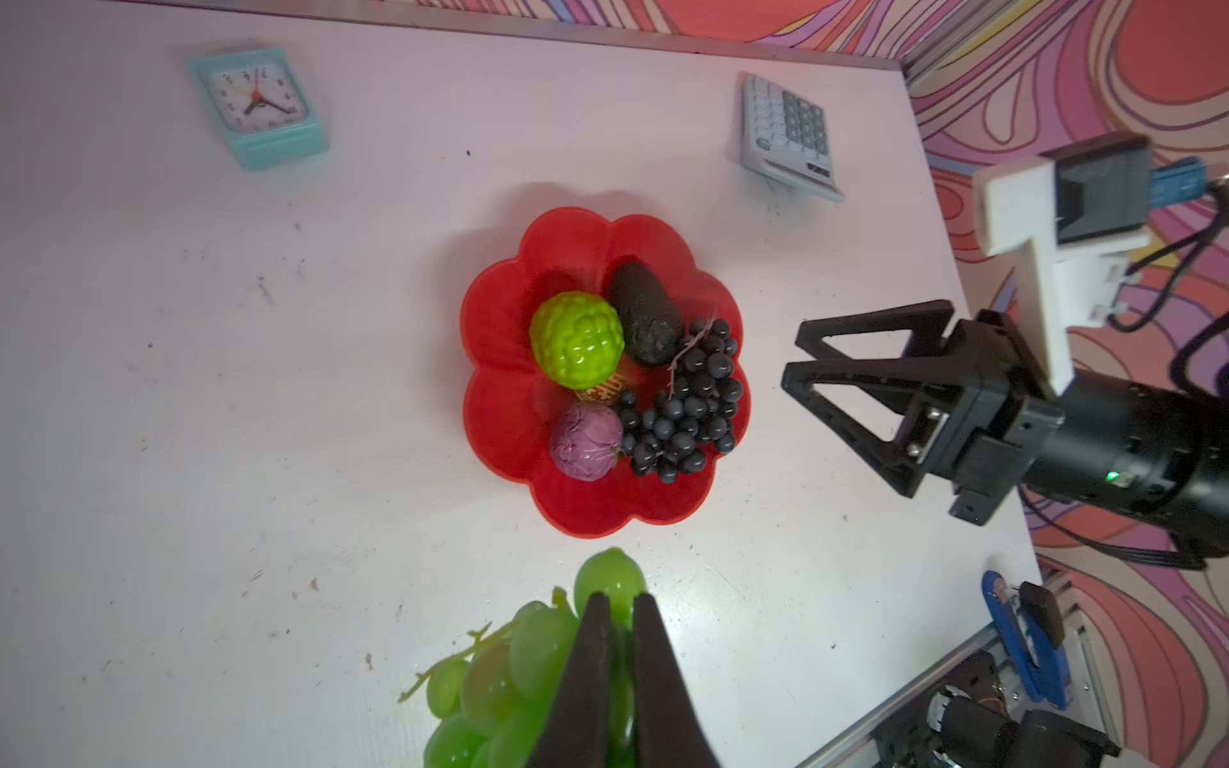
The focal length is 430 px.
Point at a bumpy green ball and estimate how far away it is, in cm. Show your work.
Pixel: (573, 329)
Endpoints: (530, 340), (623, 340)
Span in pixels = 623 − 530 = 93 px
True span ≈ 7.3 cm
Depth = focal length × true span / span in pixels = 430 × 7.3 / 93 = 33.8 cm
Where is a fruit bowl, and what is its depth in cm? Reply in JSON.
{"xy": [573, 251], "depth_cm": 37.4}
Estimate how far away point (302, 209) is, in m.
0.327
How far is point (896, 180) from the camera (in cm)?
58.4
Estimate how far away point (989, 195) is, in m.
0.171
